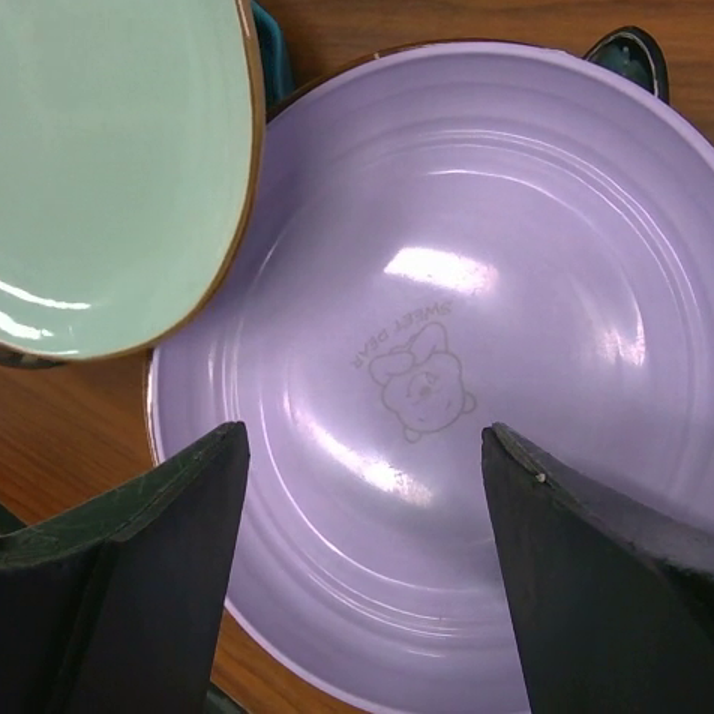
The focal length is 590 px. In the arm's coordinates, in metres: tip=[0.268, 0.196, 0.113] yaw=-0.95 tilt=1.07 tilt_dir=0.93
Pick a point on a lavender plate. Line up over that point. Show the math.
Lavender plate: pixel (476, 371)
Spot straight below the gripper: (436, 433)
Offset right in the picture ≈ 0.013 m
Offset up in the picture ≈ 0.020 m
Picture right, in the arm's axes = (cos(yaw), sin(yaw)) = (cos(-0.95), sin(-0.95)) = (0.582, -0.813)
Picture up, in the arm's axes = (-sin(yaw), cos(yaw)) = (0.813, 0.582)
Move = offset right × picture right + offset up × picture up = 0.013 × (0.582, -0.813) + 0.020 × (0.813, 0.582) = (0.024, 0.001) m
Target = tip + move = (0.268, 0.196) + (0.024, 0.001) = (0.292, 0.197) m
Distance to move = √(0.024² + 0.001²) = 0.024 m
Lined up already (within 0.02 m)? 0.024 ≥ 0.02, so no
